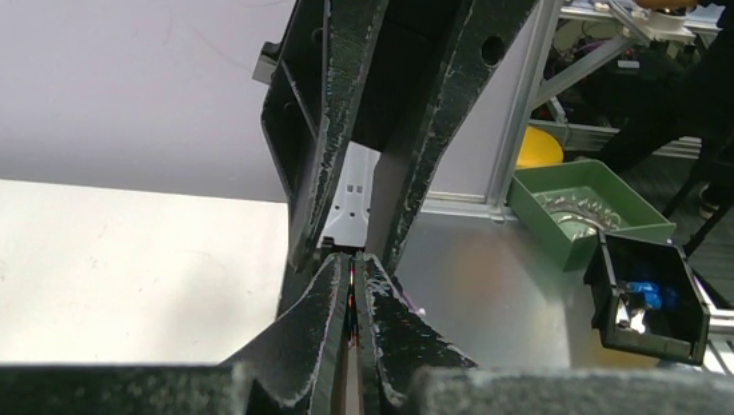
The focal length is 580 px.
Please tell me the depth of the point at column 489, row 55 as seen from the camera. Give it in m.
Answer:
approximately 0.179m
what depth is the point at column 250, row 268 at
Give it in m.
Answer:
approximately 0.816m
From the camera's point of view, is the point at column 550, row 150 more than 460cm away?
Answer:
no
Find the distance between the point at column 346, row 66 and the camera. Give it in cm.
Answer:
approximately 16.4cm
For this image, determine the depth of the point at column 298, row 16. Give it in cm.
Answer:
approximately 19.9cm
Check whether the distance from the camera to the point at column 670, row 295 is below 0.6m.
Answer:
no
